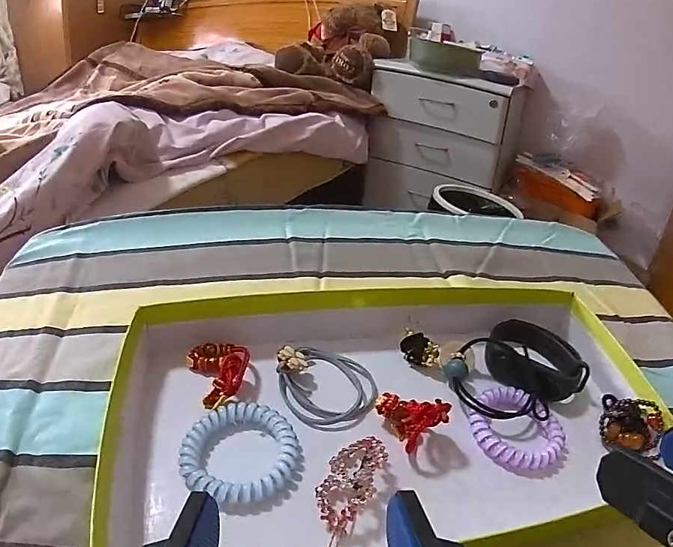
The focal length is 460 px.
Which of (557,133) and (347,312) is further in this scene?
(557,133)

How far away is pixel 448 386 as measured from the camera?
244 millimetres

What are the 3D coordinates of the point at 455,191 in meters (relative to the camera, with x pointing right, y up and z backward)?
(0.326, 0.235, -1.237)

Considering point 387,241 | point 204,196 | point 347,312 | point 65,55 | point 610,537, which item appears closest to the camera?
point 610,537

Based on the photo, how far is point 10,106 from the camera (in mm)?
1573

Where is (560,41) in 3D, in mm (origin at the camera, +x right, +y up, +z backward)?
(771, 856, -1335)

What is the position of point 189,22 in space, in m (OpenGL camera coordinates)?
(-0.665, 1.266, -1.938)

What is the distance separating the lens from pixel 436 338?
277 millimetres

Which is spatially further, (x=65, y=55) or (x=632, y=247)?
(x=65, y=55)

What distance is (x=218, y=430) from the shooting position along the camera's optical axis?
203 millimetres

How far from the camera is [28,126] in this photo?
1.138m

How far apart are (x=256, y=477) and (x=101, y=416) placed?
0.091m

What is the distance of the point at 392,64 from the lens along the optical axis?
1.249m

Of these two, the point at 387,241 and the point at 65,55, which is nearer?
the point at 387,241

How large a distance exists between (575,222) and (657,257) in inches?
15.81

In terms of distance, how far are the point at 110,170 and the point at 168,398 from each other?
2.158 feet

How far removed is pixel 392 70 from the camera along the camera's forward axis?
122.6cm

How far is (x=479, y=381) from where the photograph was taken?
9.86 inches

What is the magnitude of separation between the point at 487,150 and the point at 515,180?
218mm

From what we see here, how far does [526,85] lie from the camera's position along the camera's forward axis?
4.428 feet

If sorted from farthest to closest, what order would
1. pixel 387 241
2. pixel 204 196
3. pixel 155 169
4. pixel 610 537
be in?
pixel 204 196 > pixel 155 169 > pixel 387 241 > pixel 610 537

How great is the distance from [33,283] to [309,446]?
0.263 metres

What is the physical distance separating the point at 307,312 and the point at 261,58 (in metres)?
1.588
